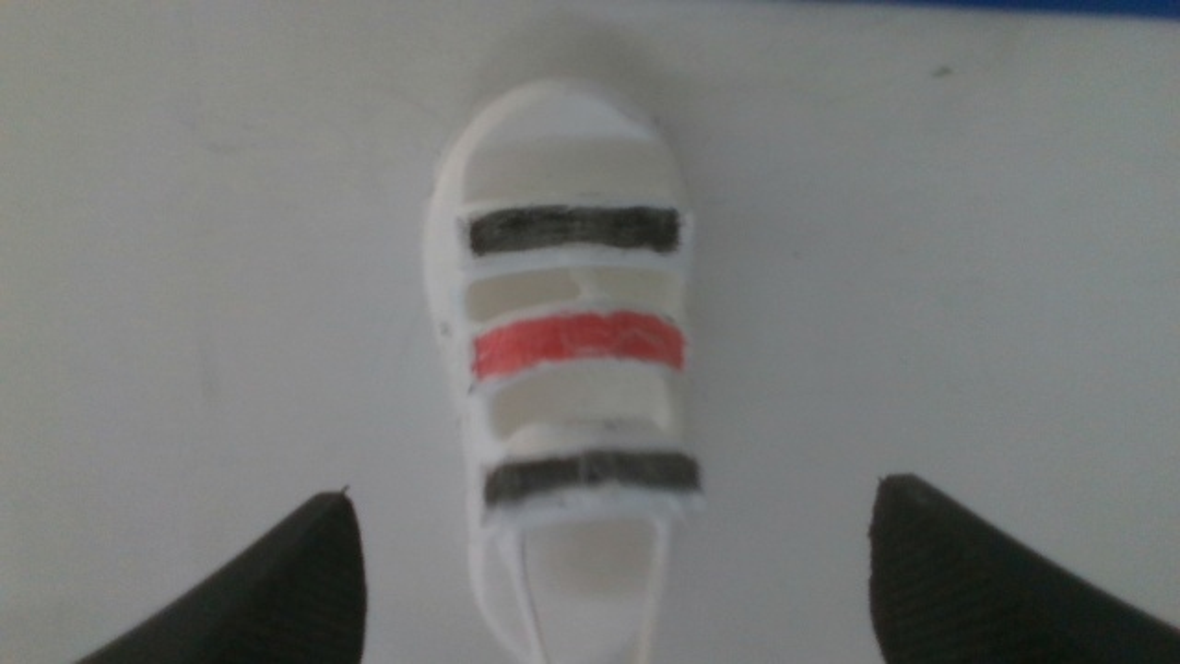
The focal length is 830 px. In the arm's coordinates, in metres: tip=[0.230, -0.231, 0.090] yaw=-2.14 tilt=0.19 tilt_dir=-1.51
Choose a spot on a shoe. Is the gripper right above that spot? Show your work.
Shoe: at (574, 369)
Going straight down, the gripper lands at: (591, 453)
Offset right in the picture ≈ -0.001 m
Offset up in the picture ≈ 0.015 m
Picture right, in the arm's axes = (cos(yaw), sin(yaw)) = (cos(-2.14), sin(-2.14)) = (-0.539, -0.842)
Picture up, in the arm's axes = (-sin(yaw), cos(yaw)) = (0.842, -0.539)
Move = offset right × picture right + offset up × picture up = -0.001 × (-0.539, -0.842) + 0.015 × (0.842, -0.539) = (0.013, -0.007) m
New position = tip + move = (0.230, -0.231) + (0.013, -0.007) = (0.243, -0.238) m
Distance to move = √(0.013² + (-0.007)²) = 0.015 m
Lined up (within 0.02 m)? 0.015 < 0.02, so yes
